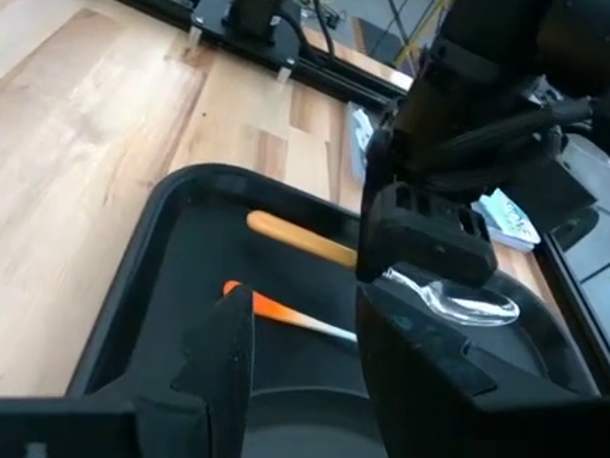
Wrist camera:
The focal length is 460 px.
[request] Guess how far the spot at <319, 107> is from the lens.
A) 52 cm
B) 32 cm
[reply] A
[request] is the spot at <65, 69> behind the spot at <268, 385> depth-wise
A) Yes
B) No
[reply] A
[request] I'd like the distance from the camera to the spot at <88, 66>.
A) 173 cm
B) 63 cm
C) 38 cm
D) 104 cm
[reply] C
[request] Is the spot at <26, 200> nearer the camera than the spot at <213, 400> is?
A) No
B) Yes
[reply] A
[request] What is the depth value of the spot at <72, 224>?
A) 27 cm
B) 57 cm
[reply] A
